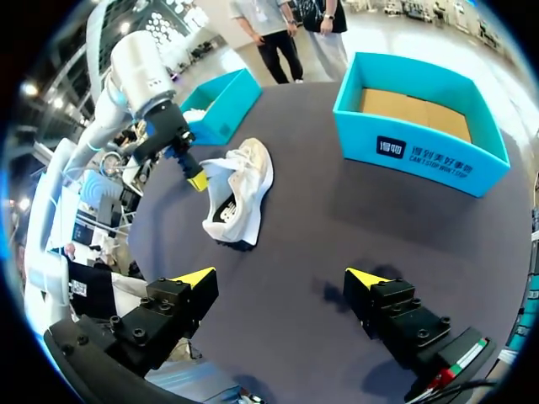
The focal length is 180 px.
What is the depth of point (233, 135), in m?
0.585
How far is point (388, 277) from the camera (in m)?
0.263
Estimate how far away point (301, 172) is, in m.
0.417
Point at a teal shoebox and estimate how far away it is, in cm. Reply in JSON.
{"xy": [408, 140], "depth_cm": 22.9}
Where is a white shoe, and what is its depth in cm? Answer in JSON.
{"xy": [240, 178], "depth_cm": 35.8}
